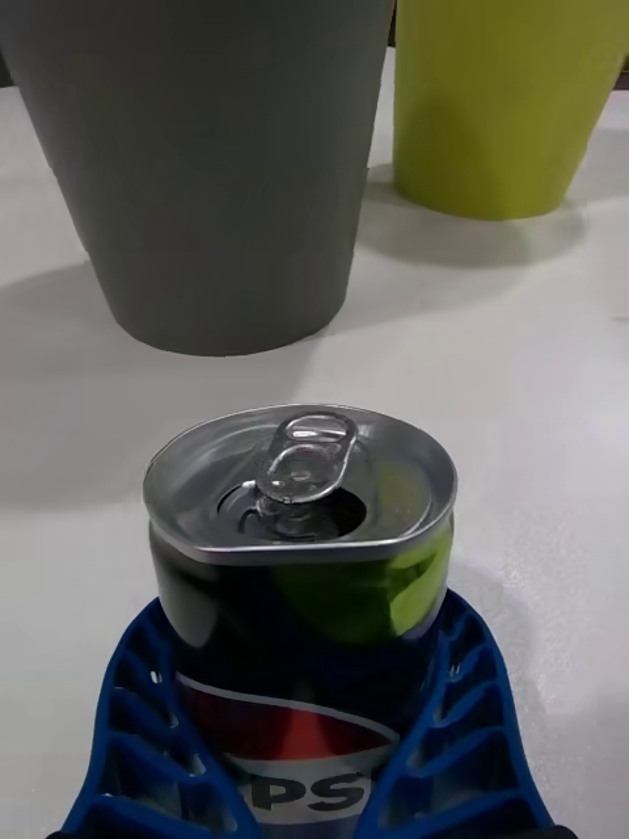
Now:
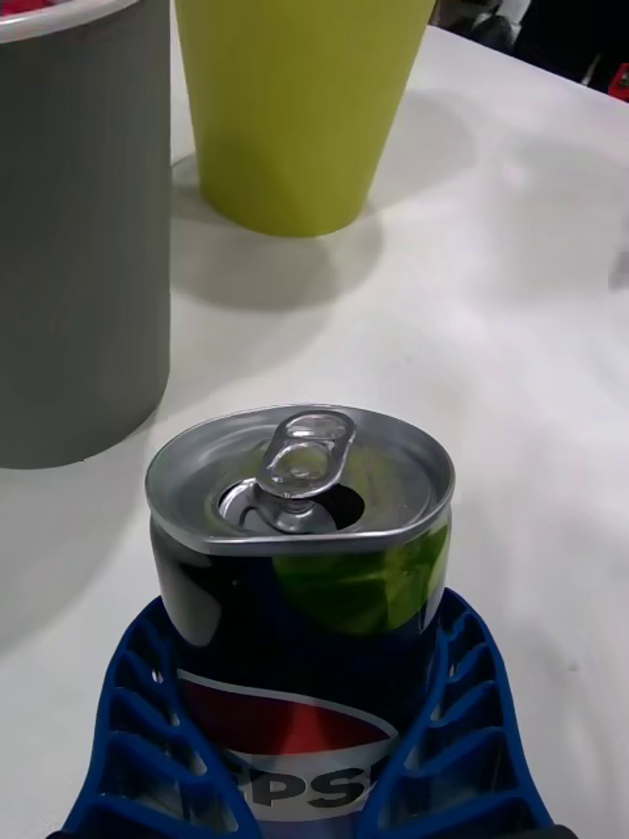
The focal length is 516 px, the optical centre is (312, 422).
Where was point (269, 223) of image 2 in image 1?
[461, 203]
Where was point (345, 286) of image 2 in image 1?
[539, 257]
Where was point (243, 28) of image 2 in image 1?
out of view
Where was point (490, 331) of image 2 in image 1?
out of view
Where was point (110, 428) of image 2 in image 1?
[283, 322]
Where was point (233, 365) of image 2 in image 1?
[412, 303]
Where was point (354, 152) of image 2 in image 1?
[563, 120]
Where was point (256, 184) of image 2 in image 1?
[454, 158]
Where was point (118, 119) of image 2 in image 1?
out of view
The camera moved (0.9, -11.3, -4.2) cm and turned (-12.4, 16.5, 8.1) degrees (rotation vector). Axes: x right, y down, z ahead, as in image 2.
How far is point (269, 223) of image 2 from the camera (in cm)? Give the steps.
In image 1: (461, 203)
Lens distortion: small
Without the rotation = (461, 203) rotated by (12.4, -16.5, -8.1) degrees = (274, 55)
Parallax in y = 55 - 223 = -168 px
Pixels from centre = 55 - 422 = -367 px
Depth = (focal length * move down - pixels from centre * move ahead) / parallax = (516 * (-11.3) - (-367) * (-4.2)) / (-168) = (-5830.8 - 1541.4) / (-168) = -7372.2 / (-168) = 43.9 cm
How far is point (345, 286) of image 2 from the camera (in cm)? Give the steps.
In image 1: (539, 257)
Lens distortion: small
Without the rotation = (539, 257) rotated by (12.4, -16.5, -8.1) degrees = (358, 119)
Parallax in y = 119 - 286 = -167 px
Pixels from centre = 119 - 422 = -303 px
Depth = (focal length * move down - pixels from centre * move ahead) / parallax = (516 * (-11.3) - (-303) * (-4.2)) / (-167) = (-5830.8 - 1272.6) / (-167) = -7103.4 / (-167) = 42.5 cm
